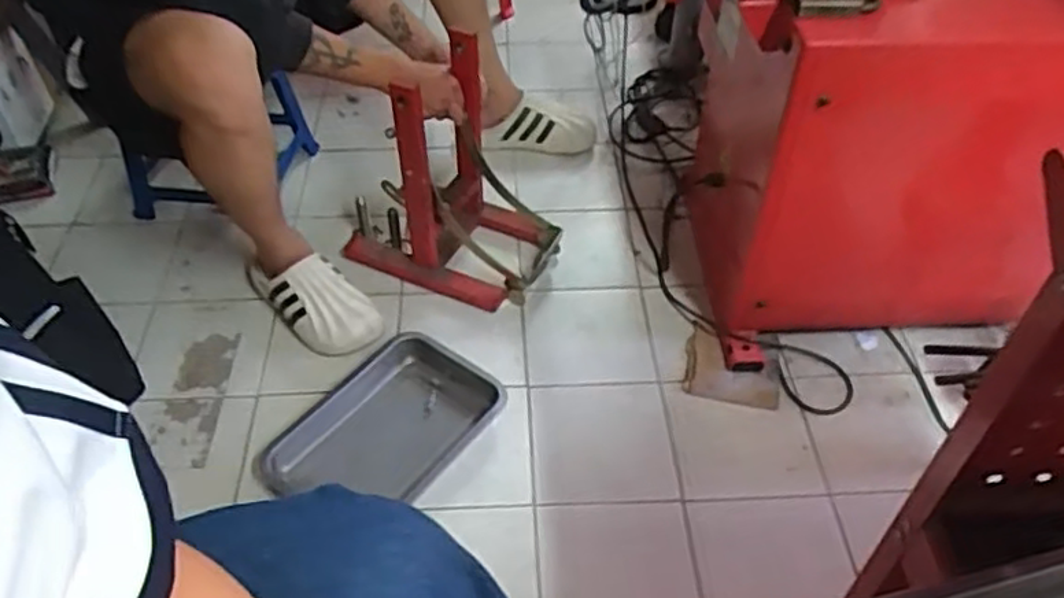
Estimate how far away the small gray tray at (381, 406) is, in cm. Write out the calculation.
Edges: (273, 495), (445, 346)
Real span ~ 31.8 cm
Apparent span = sqrt((445 - 273)**2 + (495 - 346)**2) = 228 px
Focal length ~ 830 px
Distance = focal length * real span / apparent span = 830 * 31.8 / 228 = 115.8 cm
